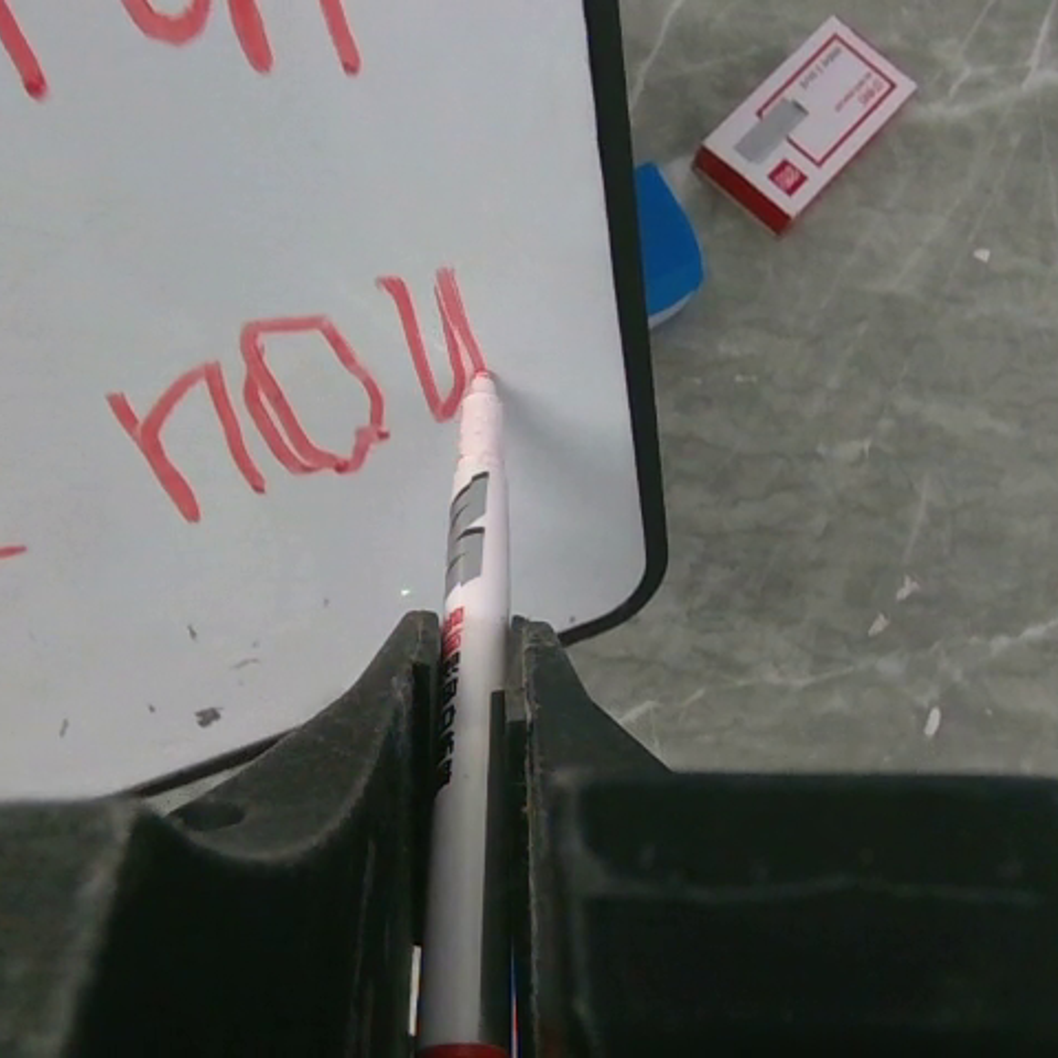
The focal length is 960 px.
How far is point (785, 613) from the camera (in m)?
0.281
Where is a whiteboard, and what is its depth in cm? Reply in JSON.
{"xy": [14, 258], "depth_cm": 14.9}
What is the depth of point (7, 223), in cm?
14.5
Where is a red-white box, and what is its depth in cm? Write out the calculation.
Location: (818, 109)
Opposite edges: (761, 84), (845, 163)
Span in pixels = √((845 - 761)² + (163 - 84)²) = 115 px
Physical span ≈ 3.6 cm
Distance from the camera = focal length × physical span / span in pixels = 960 × 3.6 / 115 = 30.1 cm
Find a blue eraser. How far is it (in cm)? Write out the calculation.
Location: (671, 243)
Opposite edges: (664, 180), (676, 309)
Span in pixels = √((676 - 664)² + (309 - 180)²) = 130 px
Physical span ≈ 3.9 cm
Distance from the camera = focal length × physical span / span in pixels = 960 × 3.9 / 130 = 28.8 cm
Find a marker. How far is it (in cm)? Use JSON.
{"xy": [468, 931], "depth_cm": 9.7}
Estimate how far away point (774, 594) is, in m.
0.282
